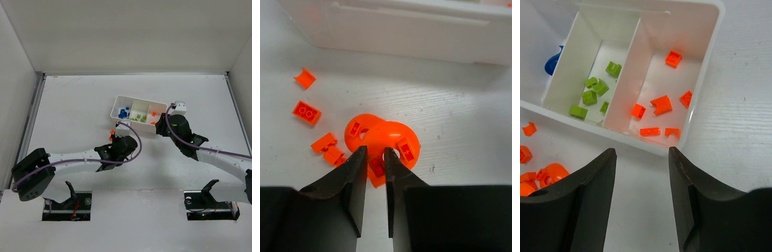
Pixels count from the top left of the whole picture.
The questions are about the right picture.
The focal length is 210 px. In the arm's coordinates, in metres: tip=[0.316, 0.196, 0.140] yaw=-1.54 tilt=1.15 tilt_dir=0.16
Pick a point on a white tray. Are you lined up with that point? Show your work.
White tray: pixel (708, 59)
Where the gripper would land if lowered straight down: (652, 155)
Offset right in the picture ≈ 0.050 m
Offset up in the picture ≈ 0.075 m
Picture right, in the arm's axes = (cos(yaw), sin(yaw)) = (cos(-1.54), sin(-1.54)) = (0.031, -1.000)
Picture up, in the arm's axes = (-sin(yaw), cos(yaw)) = (1.000, 0.031)
Move = offset right * picture right + offset up * picture up = 0.050 * (0.031, -1.000) + 0.075 * (1.000, 0.031) = (0.077, -0.048) m
New position = tip + move = (0.316, 0.196) + (0.077, -0.048) = (0.393, 0.148) m
Length of the move = sqrt(0.077^2 + (-0.048)^2) = 0.091 m
Lined up (within 0.02 m)? 0.091 >= 0.02, so no
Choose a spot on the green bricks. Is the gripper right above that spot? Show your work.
Green bricks: pixel (592, 93)
Where the gripper would land if lowered straight down: (652, 155)
Offset right in the picture ≈ -0.106 m
Offset up in the picture ≈ 0.098 m
Picture right, in the arm's axes = (cos(yaw), sin(yaw)) = (cos(-1.54), sin(-1.54)) = (0.031, -1.000)
Picture up, in the arm's axes = (-sin(yaw), cos(yaw)) = (1.000, 0.031)
Move = offset right * picture right + offset up * picture up = -0.106 * (0.031, -1.000) + 0.098 * (1.000, 0.031) = (0.095, 0.109) m
New position = tip + move = (0.316, 0.196) + (0.095, 0.109) = (0.411, 0.305) m
Length of the move = sqrt(0.095^2 + 0.109^2) = 0.145 m
Lined up (within 0.02 m)? 0.145 >= 0.02, so no
